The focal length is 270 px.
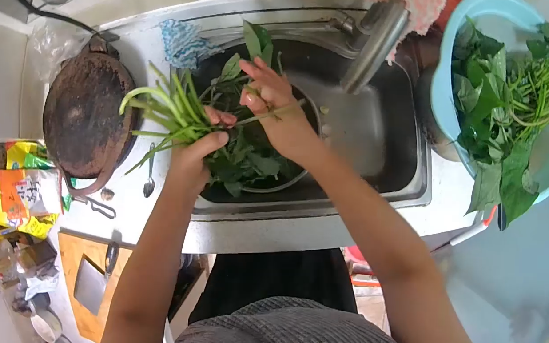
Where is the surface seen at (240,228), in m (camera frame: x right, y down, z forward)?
(-0.072, 0.122, 0.576)

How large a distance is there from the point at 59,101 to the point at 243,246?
0.527 m

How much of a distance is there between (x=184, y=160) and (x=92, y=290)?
56.0cm

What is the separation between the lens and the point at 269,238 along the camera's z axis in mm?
575

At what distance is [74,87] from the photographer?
44.4 cm

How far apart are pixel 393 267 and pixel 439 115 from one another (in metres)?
0.184

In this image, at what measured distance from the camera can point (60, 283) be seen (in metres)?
0.593

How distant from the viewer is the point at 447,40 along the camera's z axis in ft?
0.853

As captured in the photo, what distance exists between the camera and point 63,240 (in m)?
0.568

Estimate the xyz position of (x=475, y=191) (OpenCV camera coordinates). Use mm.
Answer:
(251, 27, 271)

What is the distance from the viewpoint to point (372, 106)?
69.5cm

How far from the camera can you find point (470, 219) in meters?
0.554

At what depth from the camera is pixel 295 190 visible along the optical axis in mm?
566

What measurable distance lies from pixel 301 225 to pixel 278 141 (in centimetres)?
28.7

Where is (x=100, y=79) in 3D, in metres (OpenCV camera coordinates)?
(-0.353, -0.187, 0.453)

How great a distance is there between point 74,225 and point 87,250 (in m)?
0.082

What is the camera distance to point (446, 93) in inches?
10.61
